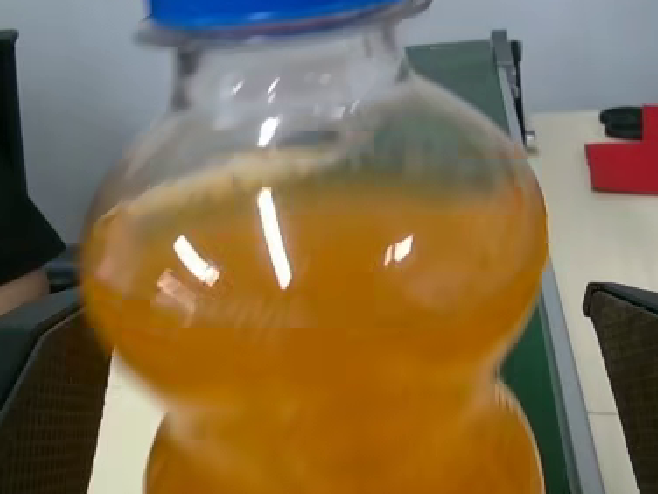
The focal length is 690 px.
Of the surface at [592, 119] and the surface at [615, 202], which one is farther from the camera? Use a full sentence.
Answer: Given the surface at [615, 202] and the surface at [592, 119], the farther one from the lens is the surface at [592, 119].
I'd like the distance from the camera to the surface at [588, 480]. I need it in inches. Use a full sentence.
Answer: The camera sees the surface at [588, 480] at a depth of 7.6 in.
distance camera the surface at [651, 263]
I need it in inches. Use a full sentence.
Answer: The distance from the camera to the surface at [651, 263] is 16.1 in.
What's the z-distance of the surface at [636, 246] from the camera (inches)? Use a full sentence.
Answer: The image puts the surface at [636, 246] at a depth of 16.8 in.
